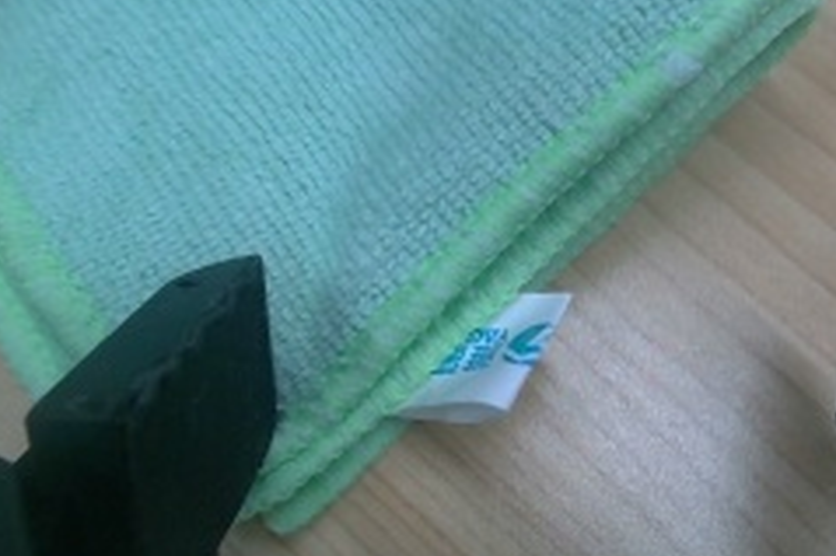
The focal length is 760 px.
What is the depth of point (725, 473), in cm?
10.7
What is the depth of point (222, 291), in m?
0.077
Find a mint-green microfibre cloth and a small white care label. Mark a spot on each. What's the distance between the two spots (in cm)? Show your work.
Mint-green microfibre cloth: pixel (348, 57), depth ≈ 11.4 cm
Small white care label: pixel (470, 393), depth ≈ 10.2 cm
Offset in the image plane ≈ 5.2 cm
Depth offset = 11.4 - 10.2 = 1.2 cm
Distance = √(offset in the image plane² + depth offset²) = √(5.2² + 1.2²) = 5.3 cm
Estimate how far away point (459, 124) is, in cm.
10.6
